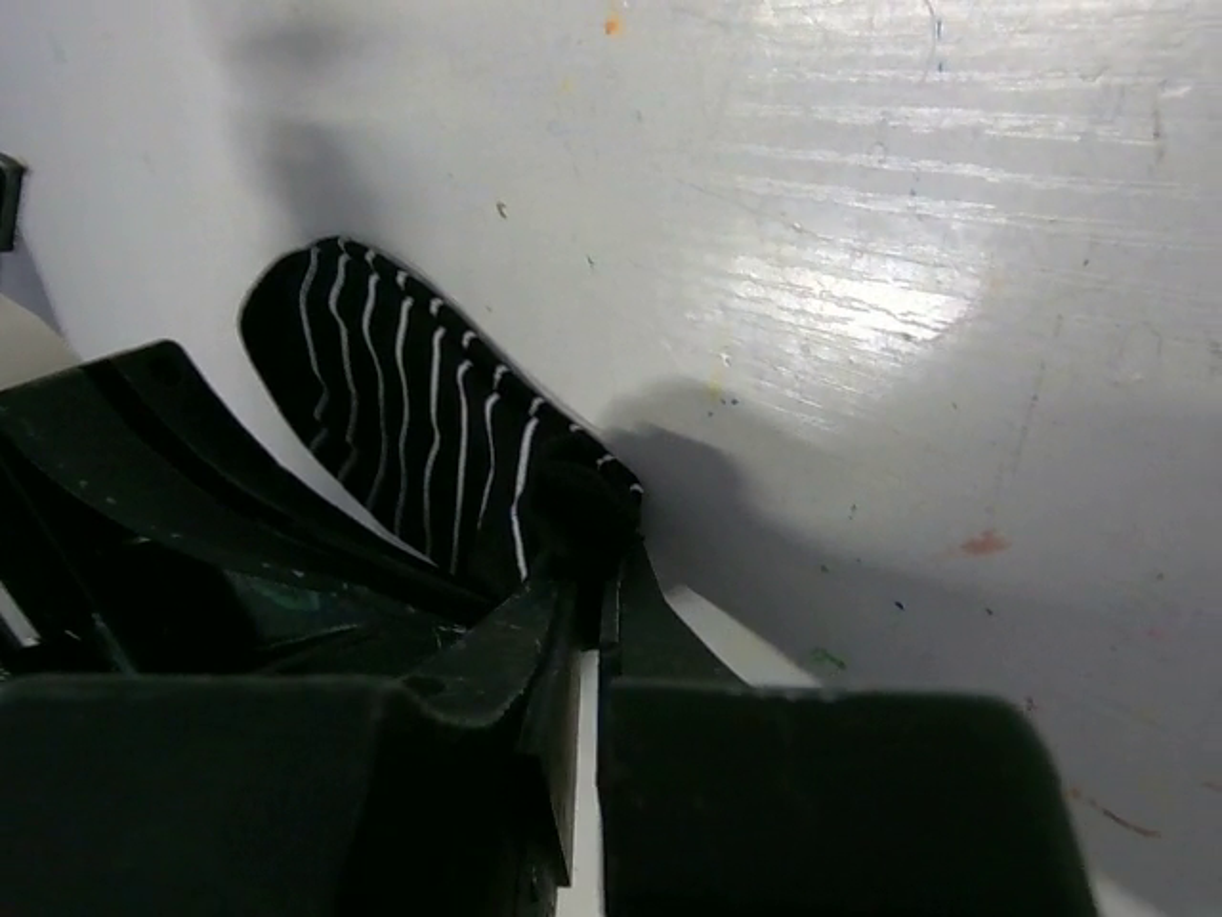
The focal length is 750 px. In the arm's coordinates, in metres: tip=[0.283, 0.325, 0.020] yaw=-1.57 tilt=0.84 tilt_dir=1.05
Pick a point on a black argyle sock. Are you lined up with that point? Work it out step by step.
Black argyle sock: at (401, 400)
Spot straight below the gripper: (628, 530)
Gap right in the picture ~ -0.069 m
Gap up in the picture ~ 0.012 m
Picture right, in the arm's axes = (cos(yaw), sin(yaw)) = (cos(-1.57), sin(-1.57)) = (0.001, -1.000)
Picture up, in the arm's axes = (-sin(yaw), cos(yaw)) = (1.000, 0.001)
Move = gap right * picture right + gap up * picture up = -0.069 * (0.001, -1.000) + 0.012 * (1.000, 0.001) = (0.012, 0.069) m
New position = tip + move = (0.283, 0.325) + (0.012, 0.069) = (0.295, 0.394) m
Length of the move = sqrt(0.012**2 + 0.069**2) = 0.070 m
Lined up (within 0.02 m)? 0.070 >= 0.02, so no
